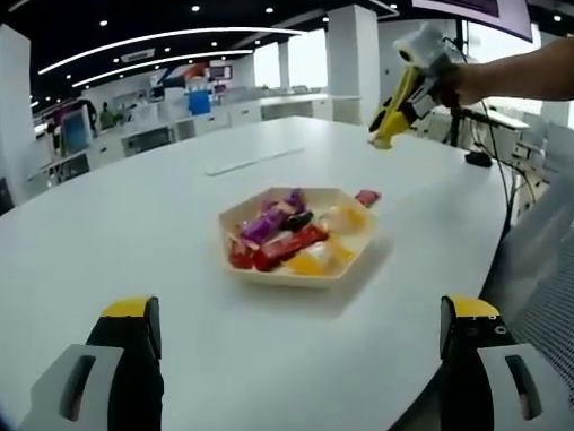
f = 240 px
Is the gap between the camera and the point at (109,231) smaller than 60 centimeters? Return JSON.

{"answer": true}

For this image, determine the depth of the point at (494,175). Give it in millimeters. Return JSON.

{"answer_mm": 463}

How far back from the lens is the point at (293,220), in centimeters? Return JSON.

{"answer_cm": 33.6}

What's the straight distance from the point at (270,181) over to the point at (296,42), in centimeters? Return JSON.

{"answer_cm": 622.0}

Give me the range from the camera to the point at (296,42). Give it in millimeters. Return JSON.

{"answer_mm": 4964}

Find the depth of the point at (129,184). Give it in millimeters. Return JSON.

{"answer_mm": 580}

